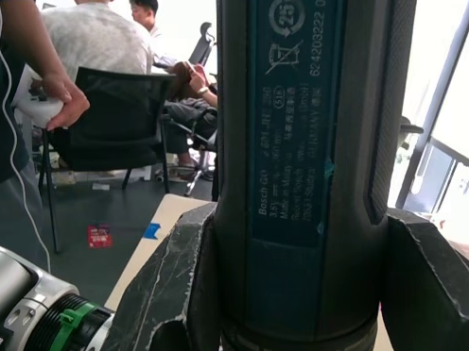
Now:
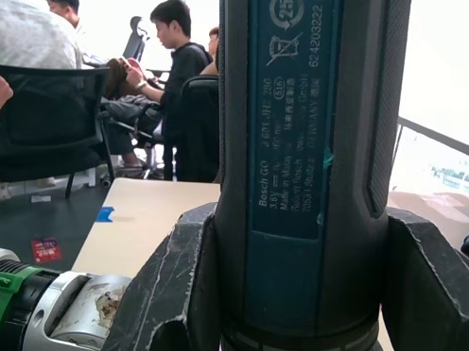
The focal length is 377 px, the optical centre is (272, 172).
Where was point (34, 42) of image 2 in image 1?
[112, 46]
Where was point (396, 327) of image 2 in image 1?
on the gripper
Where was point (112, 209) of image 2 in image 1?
[160, 228]
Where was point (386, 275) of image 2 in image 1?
on the gripper
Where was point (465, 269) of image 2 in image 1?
on the gripper
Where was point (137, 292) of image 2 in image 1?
on the gripper
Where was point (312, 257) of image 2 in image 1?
on the gripper
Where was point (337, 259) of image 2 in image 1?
on the gripper
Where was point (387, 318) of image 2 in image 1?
on the gripper
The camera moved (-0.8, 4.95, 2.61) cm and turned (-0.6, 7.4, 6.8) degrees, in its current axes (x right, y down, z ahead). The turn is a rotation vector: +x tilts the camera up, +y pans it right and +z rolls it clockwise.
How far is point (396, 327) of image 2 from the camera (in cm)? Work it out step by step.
In image 1: it moves with the camera, so can't triangulate
Depth ≈ 7.5 cm
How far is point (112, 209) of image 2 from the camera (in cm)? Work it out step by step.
In image 1: (160, 228)
Lens distortion: small
With the camera's turn undone = (160, 228) rotated by (0.6, -7.4, -6.8) degrees = (113, 243)
Parallax in y = 243 − 209 = 34 px
Pixels from centre = 243 − 172 = 71 px
Depth = (focal length × move down − pixels from centre × move ahead) ÷ parallax = (377 × 4.95 − 71 × 2.61) ÷ 34 = (1866.15 − 185.31) ÷ 34 = 1680.84 ÷ 34 = 49.4 cm
